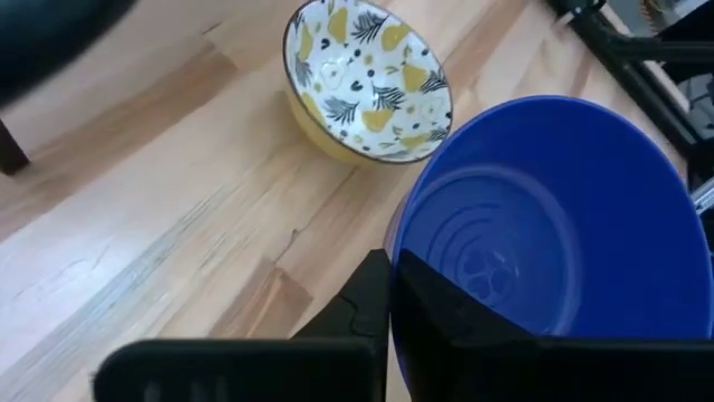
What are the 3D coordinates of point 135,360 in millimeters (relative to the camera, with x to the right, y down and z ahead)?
(-22, 15, 35)

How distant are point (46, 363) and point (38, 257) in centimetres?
4.7

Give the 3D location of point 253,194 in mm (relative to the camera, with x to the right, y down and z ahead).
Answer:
(-65, -6, 222)

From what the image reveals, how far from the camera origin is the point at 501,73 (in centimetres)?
40.4

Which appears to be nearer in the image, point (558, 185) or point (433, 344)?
point (433, 344)

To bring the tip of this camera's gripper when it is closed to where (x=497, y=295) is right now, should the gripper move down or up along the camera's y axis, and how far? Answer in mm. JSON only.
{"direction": "down", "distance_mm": 18}

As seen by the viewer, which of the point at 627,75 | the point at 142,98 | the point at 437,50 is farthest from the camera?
the point at 627,75

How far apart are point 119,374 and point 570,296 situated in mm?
159

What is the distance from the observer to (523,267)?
15.0 cm

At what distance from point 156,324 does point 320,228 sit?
4.12 inches

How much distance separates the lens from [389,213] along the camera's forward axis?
266mm

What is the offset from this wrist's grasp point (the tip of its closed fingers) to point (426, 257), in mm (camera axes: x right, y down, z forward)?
(16, 1, 30)

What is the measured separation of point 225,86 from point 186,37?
1.61 inches

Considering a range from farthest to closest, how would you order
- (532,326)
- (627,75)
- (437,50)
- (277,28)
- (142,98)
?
(627,75) > (437,50) > (277,28) > (142,98) > (532,326)

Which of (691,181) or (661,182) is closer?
(661,182)

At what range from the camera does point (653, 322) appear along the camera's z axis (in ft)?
0.410

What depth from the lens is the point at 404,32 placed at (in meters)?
0.258

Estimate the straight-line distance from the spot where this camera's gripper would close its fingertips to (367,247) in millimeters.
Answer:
138

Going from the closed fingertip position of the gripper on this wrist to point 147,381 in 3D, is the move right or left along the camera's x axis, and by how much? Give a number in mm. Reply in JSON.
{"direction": "left", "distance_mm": 31}

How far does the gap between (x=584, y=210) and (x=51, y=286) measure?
0.232m

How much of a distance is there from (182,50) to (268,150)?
84 millimetres

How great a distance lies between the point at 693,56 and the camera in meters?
0.492

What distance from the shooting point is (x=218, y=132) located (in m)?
0.224

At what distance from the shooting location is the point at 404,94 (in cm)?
27.4

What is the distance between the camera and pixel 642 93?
55.4 centimetres

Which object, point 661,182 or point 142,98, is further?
point 142,98

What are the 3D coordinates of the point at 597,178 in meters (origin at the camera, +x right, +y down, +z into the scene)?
(0.089, -0.010, 0.134)
